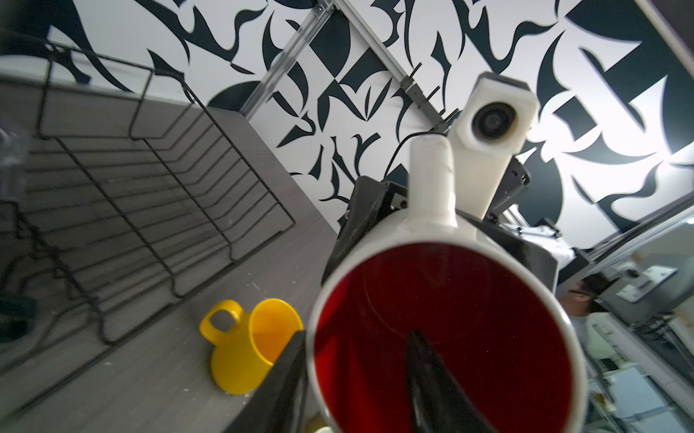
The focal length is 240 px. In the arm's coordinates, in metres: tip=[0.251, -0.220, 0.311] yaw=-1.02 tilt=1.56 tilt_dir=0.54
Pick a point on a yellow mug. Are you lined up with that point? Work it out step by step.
Yellow mug: at (240, 345)
Where the gripper would land, going straight down: (345, 352)
Error right in the picture: about 0.027 m, after correcting for the viewing angle (in raw pixels, the point is left of the landing spot)
Error up in the picture: about 0.126 m
Picture right, in the arm's axes = (cos(yaw), sin(yaw)) = (cos(-1.02), sin(-1.02)) = (0.523, -0.852)
Picture up, in the arm's axes = (-sin(yaw), cos(yaw)) = (0.852, 0.523)
Move = error right * picture right + error up * picture up = 0.027 * (0.523, -0.852) + 0.126 * (0.852, 0.523) = (0.121, 0.043) m
Target = tip + move = (0.251, -0.220) + (0.121, 0.043) = (0.372, -0.177) m
Distance to move = sqrt(0.121^2 + 0.043^2) = 0.128 m
Lined up (within 0.02 m)? 0.128 >= 0.02, so no
